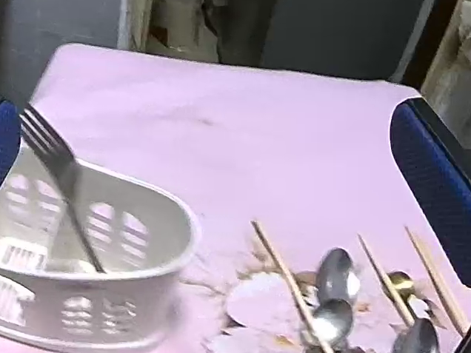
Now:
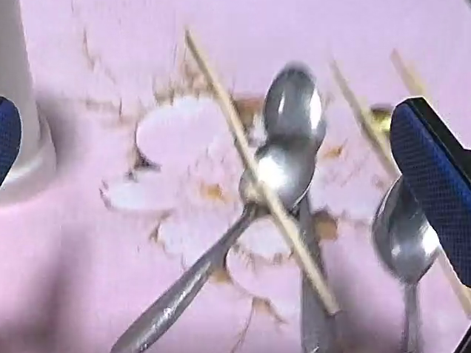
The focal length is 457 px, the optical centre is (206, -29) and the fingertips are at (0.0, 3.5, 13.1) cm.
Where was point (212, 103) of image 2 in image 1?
[279, 278]
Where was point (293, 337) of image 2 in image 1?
out of view
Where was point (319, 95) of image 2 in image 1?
[354, 269]
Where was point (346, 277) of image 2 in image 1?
out of view
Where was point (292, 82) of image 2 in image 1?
[335, 263]
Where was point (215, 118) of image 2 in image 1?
[282, 288]
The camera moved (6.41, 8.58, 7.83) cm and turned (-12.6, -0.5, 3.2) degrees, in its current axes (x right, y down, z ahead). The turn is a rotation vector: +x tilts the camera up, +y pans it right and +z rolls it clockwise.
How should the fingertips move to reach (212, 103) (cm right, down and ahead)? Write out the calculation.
Match in image 1: (279, 278)
Lens distortion: too large to triangulate
Estimated depth ≈ 24.2 cm
Right of the camera ≈ 0.3 cm
Down from the camera ≈ 7.2 cm
Offset = (right, down, depth) - fingertips = (0.3, 7.2, 24.2) - (0.0, 3.5, 13.1) = (0.3, 3.7, 11.1) cm
Would the fingertips close on that exact spot? no
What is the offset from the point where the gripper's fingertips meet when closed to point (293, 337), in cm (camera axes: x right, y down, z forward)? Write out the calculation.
Match in image 1: out of view, so can't triangulate
Estimated depth ≈ 14.2 cm
Right of the camera ≈ 3.6 cm
Down from the camera ≈ 15.2 cm
Offset = (right, down, depth) - fingertips = (3.6, 15.2, 14.2) - (0.0, 3.5, 13.1) = (3.6, 11.7, 1.1) cm
Would the fingertips close on that exact spot? no
